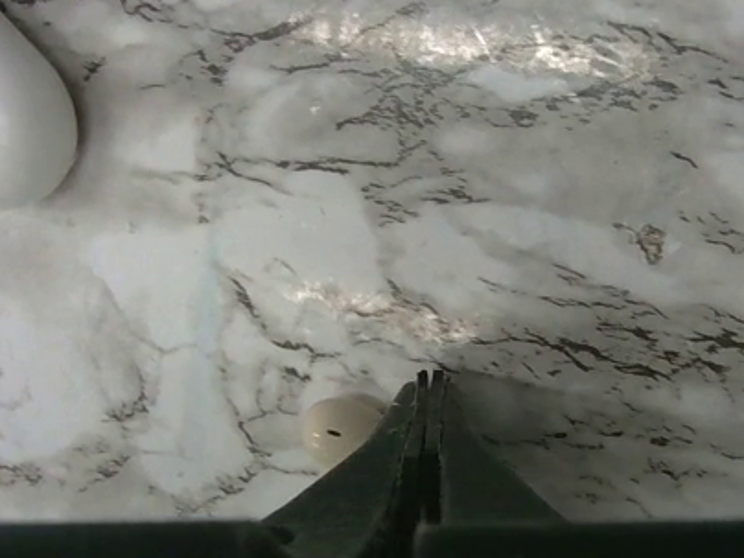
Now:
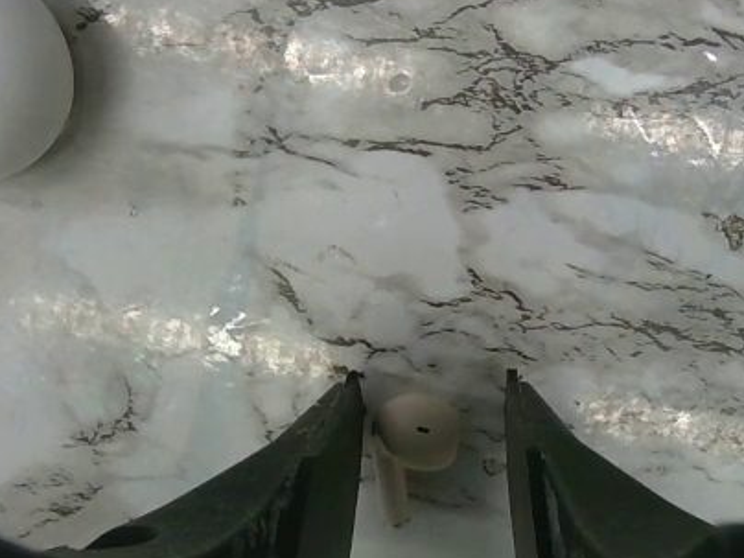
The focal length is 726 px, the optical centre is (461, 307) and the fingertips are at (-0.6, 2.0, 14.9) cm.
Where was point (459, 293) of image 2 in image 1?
[382, 304]
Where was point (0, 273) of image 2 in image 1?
[53, 278]
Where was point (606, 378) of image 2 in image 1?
[526, 396]
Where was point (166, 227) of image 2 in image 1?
[155, 241]
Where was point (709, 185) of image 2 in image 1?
[619, 193]
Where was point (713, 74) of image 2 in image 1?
[614, 72]
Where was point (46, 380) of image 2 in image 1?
[87, 366]
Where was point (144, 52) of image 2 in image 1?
[128, 95]
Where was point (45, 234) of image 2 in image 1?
[77, 247]
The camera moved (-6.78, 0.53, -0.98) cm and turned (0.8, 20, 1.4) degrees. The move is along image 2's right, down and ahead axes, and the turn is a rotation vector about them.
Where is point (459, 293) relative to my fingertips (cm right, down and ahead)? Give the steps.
Same point in image 1: (382, 304)
Lens distortion: small
Corrected for the turn = (382, 304) rotated by (-0.8, -20, -1.4) degrees = (104, 320)
Shift in x = 104 - 459 = -355 px
Pixels from centre = 104 - 461 = -357 px
Depth = (focal length × move right - pixels from centre × move ahead) / shift = (726 × (-6.78) - (-357) × (-0.98)) / (-355) = (-4922.28 - 349.86) / (-355) = -5272.14 / (-355) = 14.9 cm
Right of the camera = (x - centre x) × depth / focal length = (459 - 461) × 14.9 / 726 = 0.0 cm
Down from the camera = (y - centre y) × depth / focal length = (293 - 307) × 14.9 / 726 = -0.3 cm
From the fingertips = (right, down, depth) - fingertips = (0.0, -0.3, 14.9) - (-0.6, 2.0, 14.9) = (0.6, -2.3, 0.0) cm
Would the fingertips close on that exact spot? no
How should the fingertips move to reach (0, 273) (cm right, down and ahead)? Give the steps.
Same point in image 1: (53, 278)
Lens distortion: small
Corrected for the turn = (53, 278) rotated by (-0.8, -20, -1.4) degrees = (-385, 297)
Shift in x = -385 - 0 = -385 px
Pixels from centre = -385 - 461 = -846 px
Depth = (focal length × move right - pixels from centre × move ahead) / shift = (726 × (-6.78) - (-846) × (-0.98)) / (-385) = (-4922.28 - 829.08) / (-385) = -5751.36 / (-385) = 14.9 cm
Right of the camera = (x - centre x) × depth / focal length = (0 - 461) × 14.9 / 726 = -9.5 cm
Down from the camera = (y - centre y) × depth / focal length = (273 - 307) × 14.9 / 726 = -0.7 cm
From the fingertips = (right, down, depth) - fingertips = (-9.5, -0.7, 14.9) - (-0.6, 2.0, 14.9) = (-8.9, -2.7, 0.0) cm
Would the fingertips close on that exact spot? no
